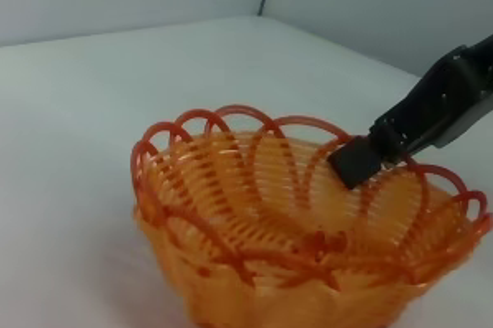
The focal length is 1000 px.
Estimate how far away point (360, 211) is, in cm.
43.7
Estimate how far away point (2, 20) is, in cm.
64.4
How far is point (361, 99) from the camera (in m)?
0.76
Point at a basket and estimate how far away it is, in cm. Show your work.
Position in the image: (284, 271)
Edge pixels: (132, 174), (426, 291)
Size in the image = √((426 - 132)² + (291 - 174)²) = 316 px
Real size ≈ 12.0 cm
Distance from the camera = focal length · real size / size in the image = 1000 · 12.0 / 316 = 38.0 cm
